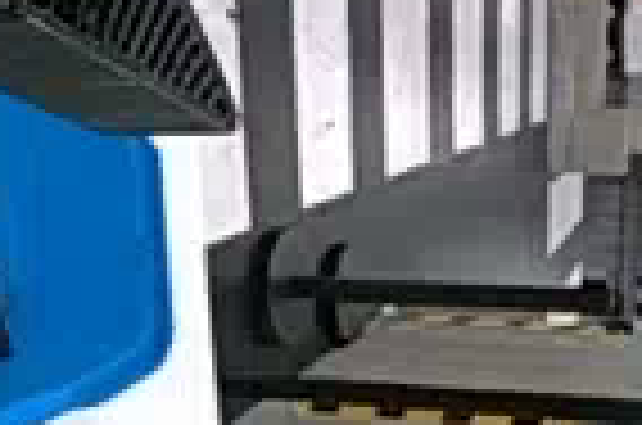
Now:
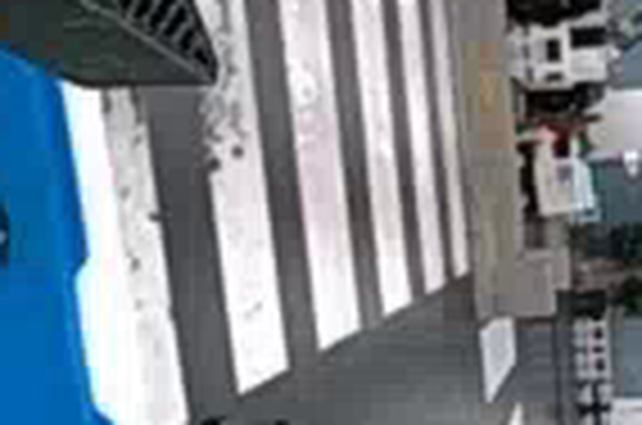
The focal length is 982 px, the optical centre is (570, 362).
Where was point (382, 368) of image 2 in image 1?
[447, 204]
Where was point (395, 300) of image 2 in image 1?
[467, 138]
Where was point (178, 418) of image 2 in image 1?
[239, 224]
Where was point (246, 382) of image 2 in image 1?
[310, 197]
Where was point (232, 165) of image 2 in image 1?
out of view
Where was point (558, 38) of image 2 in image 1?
out of view
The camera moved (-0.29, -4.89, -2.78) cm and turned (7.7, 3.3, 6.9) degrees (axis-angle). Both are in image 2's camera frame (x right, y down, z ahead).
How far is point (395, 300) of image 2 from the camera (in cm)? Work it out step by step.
Same point in image 1: (467, 138)
Lens distortion: small
Corrected for the turn = (467, 138) rotated by (-7.7, -3.3, -6.9) degrees = (394, 289)
Disparity in y = 289 - 300 = -11 px
Pixels from centre = 289 - 362 = -73 px
Depth = (focal length × move down - pixels from centre × move ahead) / disparity = (982 × (-4.89) - (-73) × (-2.78)) / (-11) = (-4801.98 - 202.94) / (-11) = -5004.92 / (-11) = 455.0 cm
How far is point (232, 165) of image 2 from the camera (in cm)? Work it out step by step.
Same point in image 1: out of view, so can't triangulate
Depth ≈ 279.1 cm
